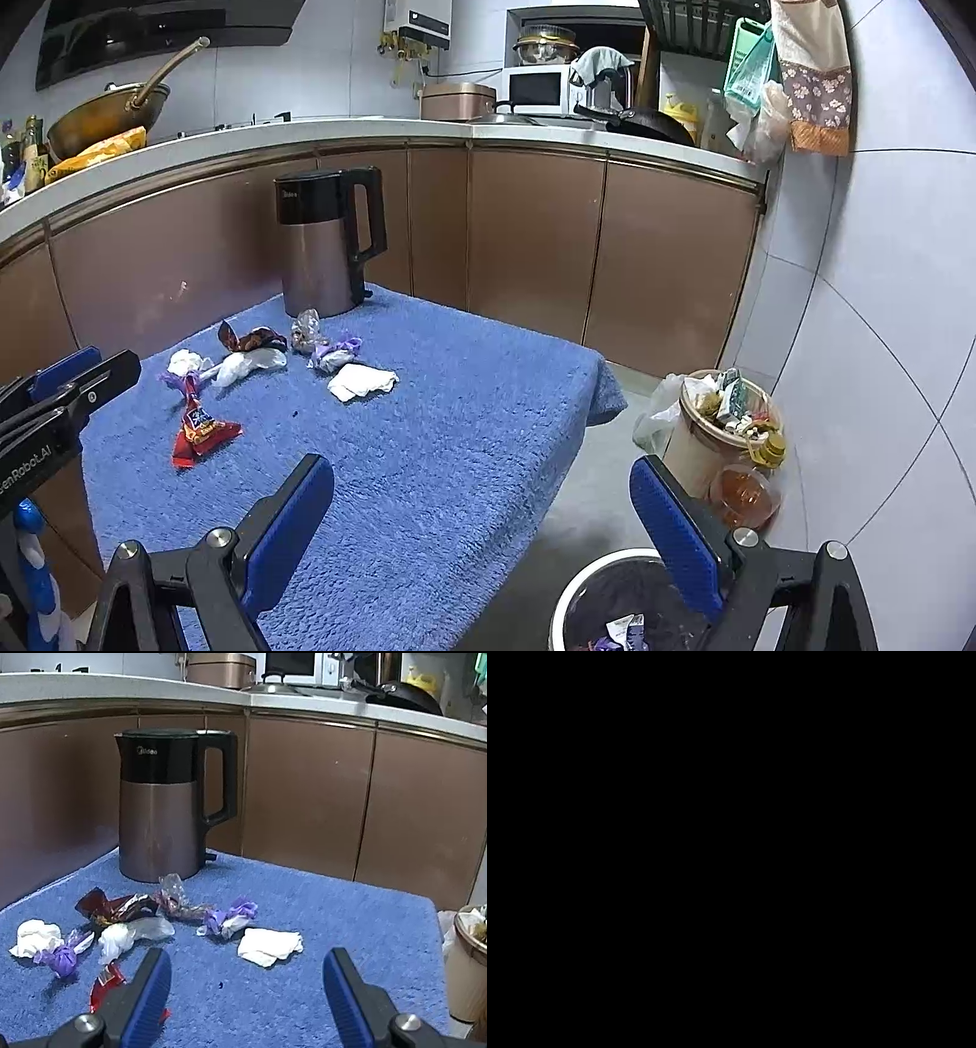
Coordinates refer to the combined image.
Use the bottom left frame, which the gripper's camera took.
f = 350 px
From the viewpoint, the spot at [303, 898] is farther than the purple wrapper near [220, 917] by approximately four inches.
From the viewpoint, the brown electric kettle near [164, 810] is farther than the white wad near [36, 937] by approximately seven inches.
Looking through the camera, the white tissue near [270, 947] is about sixteen inches away.
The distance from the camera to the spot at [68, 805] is twenty-two inches.
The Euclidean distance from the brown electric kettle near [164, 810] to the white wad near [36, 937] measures eleven inches.
